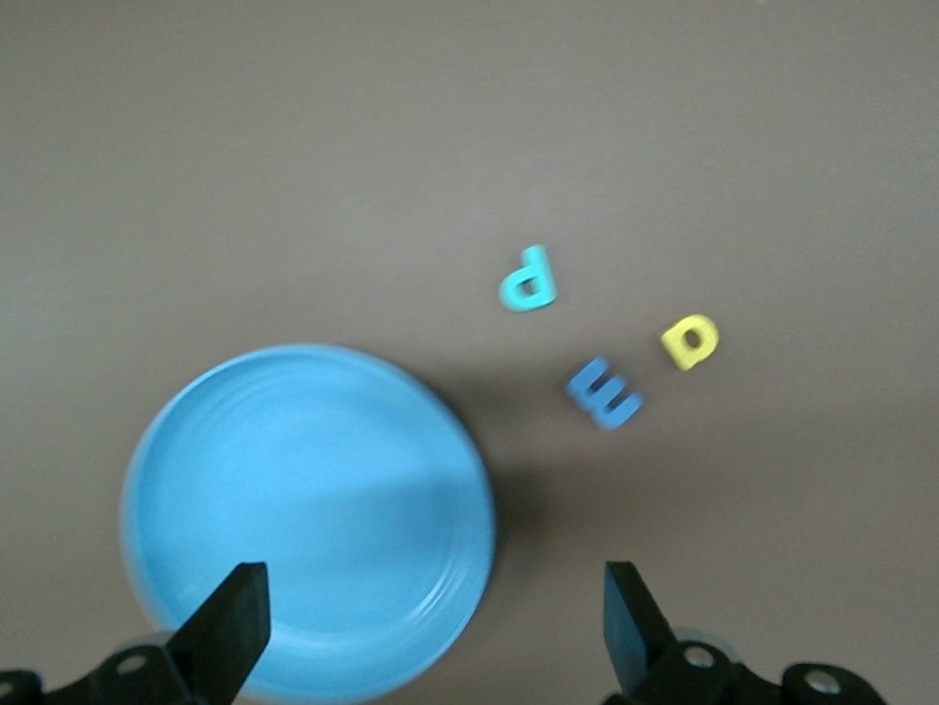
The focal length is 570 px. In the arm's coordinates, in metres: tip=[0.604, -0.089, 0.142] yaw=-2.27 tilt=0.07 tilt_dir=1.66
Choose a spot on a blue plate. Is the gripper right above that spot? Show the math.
Blue plate: pixel (311, 461)
Where the gripper would land: (466, 444)
Error right in the picture: about -0.087 m
Error up in the picture: about -0.014 m
Picture right, in the arm's axes = (cos(yaw), sin(yaw)) = (cos(-2.27), sin(-2.27)) = (-0.644, -0.765)
Picture up, in the arm's axes = (-sin(yaw), cos(yaw)) = (0.765, -0.644)
Move = error right * picture right + error up * picture up = -0.087 * (-0.644, -0.765) + (-0.014) * (0.765, -0.644) = (0.045, 0.076) m
New position = tip + move = (0.604, -0.089) + (0.045, 0.076) = (0.649, -0.013) m
Distance to move = sqrt(0.045^2 + 0.076^2) = 0.088 m
Lined up (within 0.02 m)? 0.088 >= 0.02, so no
